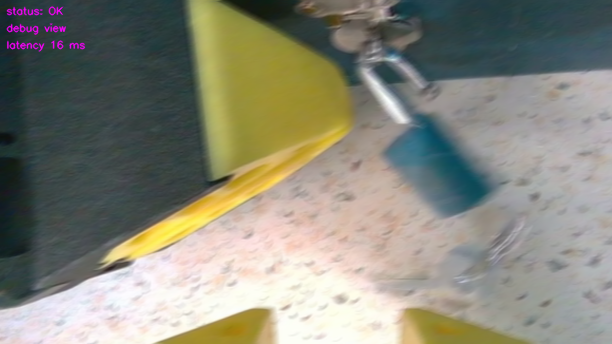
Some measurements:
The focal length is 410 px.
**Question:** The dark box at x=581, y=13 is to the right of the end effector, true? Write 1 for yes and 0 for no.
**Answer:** 1

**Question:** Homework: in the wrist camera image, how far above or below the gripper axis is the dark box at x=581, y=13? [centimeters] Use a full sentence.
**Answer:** In the wrist camera image, the vertical offset of the dark box at x=581, y=13 from the gripper's pointing line is 6 cm up.

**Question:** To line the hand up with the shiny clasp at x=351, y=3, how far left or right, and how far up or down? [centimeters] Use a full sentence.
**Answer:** Before approaching the shiny clasp at x=351, y=3, the arm must first move 0 cm right and 7 cm up.

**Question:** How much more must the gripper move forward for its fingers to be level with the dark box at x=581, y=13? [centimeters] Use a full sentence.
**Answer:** The forward distance from the fingertips along the gripper's pointing direction to the dark box at x=581, y=13 is 3 cm.

